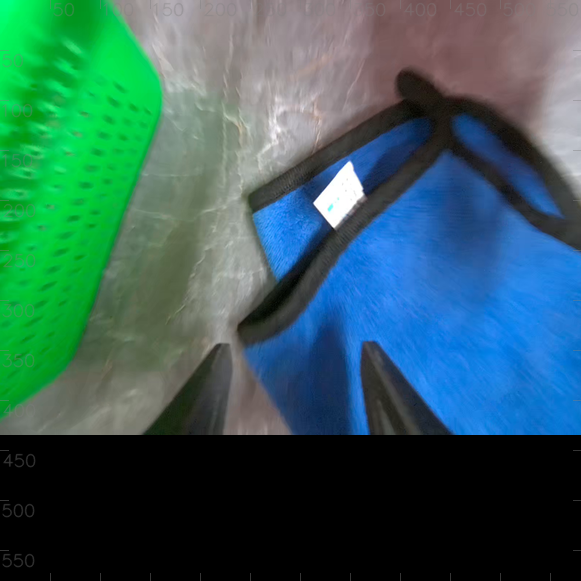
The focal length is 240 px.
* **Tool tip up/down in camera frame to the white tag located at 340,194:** Up
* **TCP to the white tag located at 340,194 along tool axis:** 0.050 m
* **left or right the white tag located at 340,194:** Right
